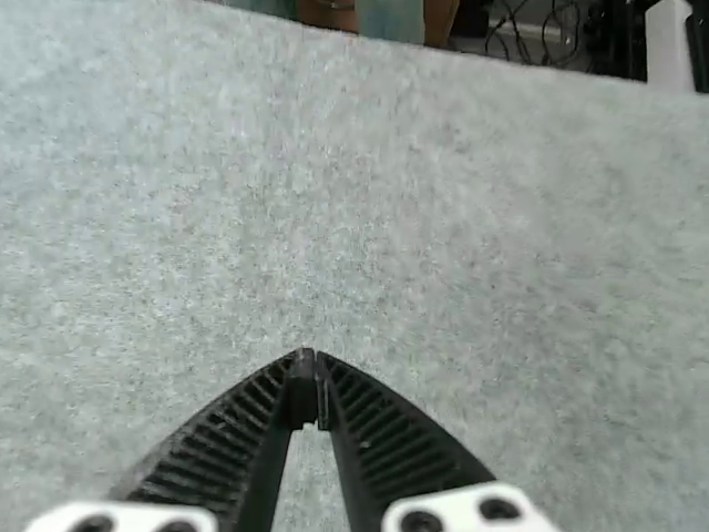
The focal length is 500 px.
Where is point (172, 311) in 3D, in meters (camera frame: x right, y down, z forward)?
(-0.097, 0.029, 0.288)

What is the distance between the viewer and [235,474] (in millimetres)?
83

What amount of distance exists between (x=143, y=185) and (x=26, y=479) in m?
0.17

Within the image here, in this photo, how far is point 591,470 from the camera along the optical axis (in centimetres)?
27.0

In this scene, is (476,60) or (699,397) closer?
(699,397)

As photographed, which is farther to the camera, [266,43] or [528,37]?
[528,37]

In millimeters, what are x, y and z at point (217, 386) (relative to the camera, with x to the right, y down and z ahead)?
(-68, 69, 278)

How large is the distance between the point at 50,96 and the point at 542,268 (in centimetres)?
32.2

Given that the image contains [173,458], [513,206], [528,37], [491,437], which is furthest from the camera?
[528,37]

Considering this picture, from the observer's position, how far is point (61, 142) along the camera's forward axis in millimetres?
313

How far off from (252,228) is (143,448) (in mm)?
134

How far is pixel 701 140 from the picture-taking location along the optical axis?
1.048 ft

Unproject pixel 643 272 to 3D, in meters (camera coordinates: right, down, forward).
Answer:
(0.177, 0.007, 0.298)

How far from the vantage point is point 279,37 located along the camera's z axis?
33.4cm

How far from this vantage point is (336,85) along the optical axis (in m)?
0.33

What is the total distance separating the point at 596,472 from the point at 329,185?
21.7 centimetres

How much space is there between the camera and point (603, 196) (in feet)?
1.01

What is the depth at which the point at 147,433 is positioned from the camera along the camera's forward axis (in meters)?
0.27

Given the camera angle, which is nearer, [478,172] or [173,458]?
[173,458]

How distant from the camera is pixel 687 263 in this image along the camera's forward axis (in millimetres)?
300

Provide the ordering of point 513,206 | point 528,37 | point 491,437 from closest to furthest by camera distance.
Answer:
1. point 491,437
2. point 513,206
3. point 528,37

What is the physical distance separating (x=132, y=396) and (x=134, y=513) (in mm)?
225

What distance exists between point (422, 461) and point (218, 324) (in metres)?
0.22
